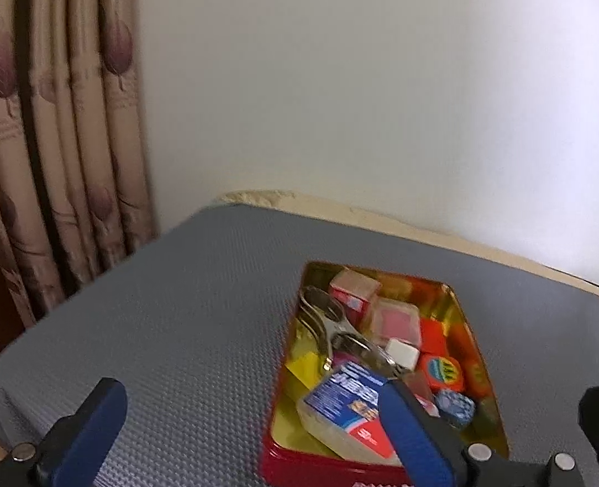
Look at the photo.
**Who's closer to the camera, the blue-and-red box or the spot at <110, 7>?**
the blue-and-red box

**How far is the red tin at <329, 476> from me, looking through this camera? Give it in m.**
0.170 meters

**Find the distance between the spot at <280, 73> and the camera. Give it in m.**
0.604 meters

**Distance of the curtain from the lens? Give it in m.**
0.532 meters

